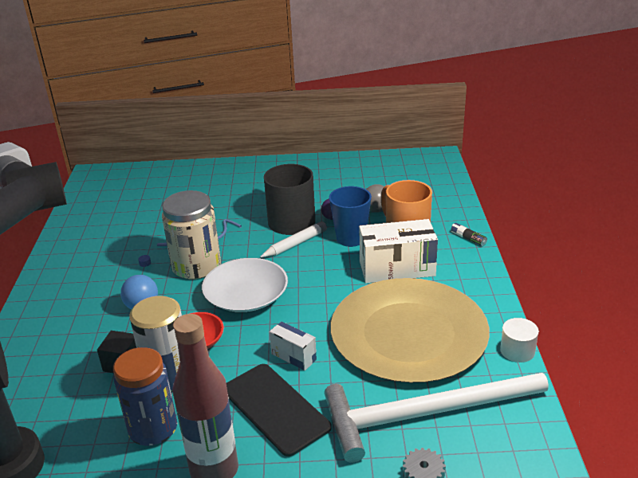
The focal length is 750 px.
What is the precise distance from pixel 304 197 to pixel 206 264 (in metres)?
0.210

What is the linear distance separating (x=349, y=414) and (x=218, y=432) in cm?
18.0

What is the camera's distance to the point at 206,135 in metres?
1.565

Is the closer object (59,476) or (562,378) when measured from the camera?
(59,476)

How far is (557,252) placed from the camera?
7.612 ft

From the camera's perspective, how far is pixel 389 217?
1.255m

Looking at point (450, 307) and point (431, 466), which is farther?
point (450, 307)

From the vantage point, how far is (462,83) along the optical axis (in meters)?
1.531

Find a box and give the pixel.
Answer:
(293,345)

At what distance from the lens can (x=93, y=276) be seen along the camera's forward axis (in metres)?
1.256

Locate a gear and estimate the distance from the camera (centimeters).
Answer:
(423, 464), 89.3 centimeters

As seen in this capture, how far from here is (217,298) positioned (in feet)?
3.866

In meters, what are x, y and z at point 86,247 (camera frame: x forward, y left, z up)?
(1.329, 0.414, -0.015)

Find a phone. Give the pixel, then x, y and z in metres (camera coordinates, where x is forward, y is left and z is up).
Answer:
(277, 409), at (0.978, 0.055, -0.224)

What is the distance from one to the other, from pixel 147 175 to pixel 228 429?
0.804 meters

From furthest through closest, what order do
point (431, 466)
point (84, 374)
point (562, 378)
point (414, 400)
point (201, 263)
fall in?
point (562, 378), point (201, 263), point (84, 374), point (414, 400), point (431, 466)

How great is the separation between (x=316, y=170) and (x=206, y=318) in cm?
50.4

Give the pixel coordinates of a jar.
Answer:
[191,234]

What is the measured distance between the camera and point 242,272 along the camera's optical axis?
122.9 centimetres

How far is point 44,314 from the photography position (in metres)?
1.177

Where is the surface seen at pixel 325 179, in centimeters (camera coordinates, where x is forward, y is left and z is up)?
(149.6, -1.4, 11.9)
